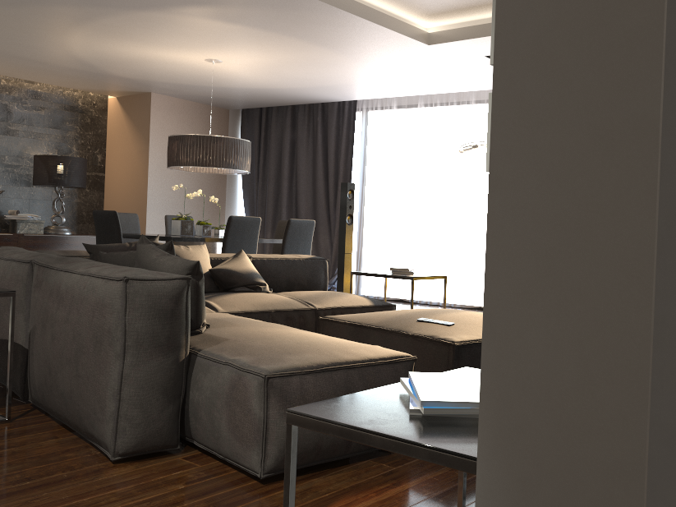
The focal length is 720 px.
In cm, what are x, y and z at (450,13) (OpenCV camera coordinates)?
(92, -196, 582)

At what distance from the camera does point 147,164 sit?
9.21 m

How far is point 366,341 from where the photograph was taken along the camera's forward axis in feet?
12.4

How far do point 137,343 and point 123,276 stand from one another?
246mm

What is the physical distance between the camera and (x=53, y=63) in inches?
307

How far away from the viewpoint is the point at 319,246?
9638 millimetres

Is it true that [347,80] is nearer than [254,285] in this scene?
No

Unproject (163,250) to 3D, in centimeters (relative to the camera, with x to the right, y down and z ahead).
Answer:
(-80, -2, 339)

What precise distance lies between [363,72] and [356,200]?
7.83 ft

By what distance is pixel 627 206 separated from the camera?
2.11 feet

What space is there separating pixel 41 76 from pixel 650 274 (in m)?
8.94

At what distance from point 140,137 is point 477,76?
14.6 feet

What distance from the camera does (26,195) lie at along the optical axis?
9088 mm

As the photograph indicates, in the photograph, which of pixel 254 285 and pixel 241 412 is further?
pixel 254 285

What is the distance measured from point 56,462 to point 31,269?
1.13 metres

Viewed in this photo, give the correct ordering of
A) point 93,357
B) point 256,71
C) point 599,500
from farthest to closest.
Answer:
point 256,71 → point 93,357 → point 599,500

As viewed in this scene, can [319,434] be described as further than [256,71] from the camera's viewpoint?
No

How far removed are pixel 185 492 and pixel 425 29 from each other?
4.90m

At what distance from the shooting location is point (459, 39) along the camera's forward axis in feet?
19.5

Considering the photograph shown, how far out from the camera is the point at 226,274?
4.71 metres

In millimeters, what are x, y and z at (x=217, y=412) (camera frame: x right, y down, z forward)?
(-435, 574, 2678)

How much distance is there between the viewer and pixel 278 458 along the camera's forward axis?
251cm

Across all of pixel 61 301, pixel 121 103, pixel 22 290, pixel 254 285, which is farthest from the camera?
pixel 121 103
